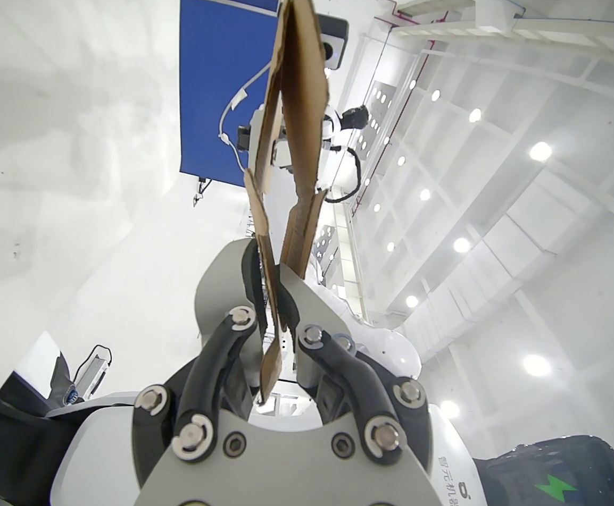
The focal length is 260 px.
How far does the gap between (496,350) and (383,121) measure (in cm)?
679.4

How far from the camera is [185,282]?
317.6cm

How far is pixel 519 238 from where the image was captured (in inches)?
174.36

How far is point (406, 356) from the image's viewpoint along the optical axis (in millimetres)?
531

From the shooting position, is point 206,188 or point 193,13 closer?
point 193,13

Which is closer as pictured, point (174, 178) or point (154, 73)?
point (154, 73)

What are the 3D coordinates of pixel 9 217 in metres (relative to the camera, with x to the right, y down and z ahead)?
(-0.238, -0.030, 0.175)

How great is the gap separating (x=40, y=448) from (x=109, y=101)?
68.9cm

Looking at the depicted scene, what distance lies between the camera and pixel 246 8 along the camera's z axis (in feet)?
2.50

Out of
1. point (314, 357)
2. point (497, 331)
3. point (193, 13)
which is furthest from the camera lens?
point (497, 331)

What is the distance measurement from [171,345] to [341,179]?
23.063ft

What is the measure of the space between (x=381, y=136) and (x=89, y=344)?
8560 mm

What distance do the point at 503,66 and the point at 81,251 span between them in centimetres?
734.4

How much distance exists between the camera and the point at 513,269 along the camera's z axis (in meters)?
4.42

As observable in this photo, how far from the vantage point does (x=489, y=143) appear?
5.20m

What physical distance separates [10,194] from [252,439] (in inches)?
10.49

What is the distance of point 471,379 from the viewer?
4724 millimetres

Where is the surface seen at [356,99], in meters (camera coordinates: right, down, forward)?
(1.434, -4.486, 7.679)

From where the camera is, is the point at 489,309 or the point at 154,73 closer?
the point at 154,73

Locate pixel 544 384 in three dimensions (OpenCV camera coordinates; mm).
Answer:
(3569, 1954, 3650)

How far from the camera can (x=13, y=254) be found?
183mm

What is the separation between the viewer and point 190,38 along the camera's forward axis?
0.80m

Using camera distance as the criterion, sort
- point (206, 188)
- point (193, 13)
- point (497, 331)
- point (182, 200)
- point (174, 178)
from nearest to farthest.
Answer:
1. point (174, 178)
2. point (193, 13)
3. point (182, 200)
4. point (206, 188)
5. point (497, 331)
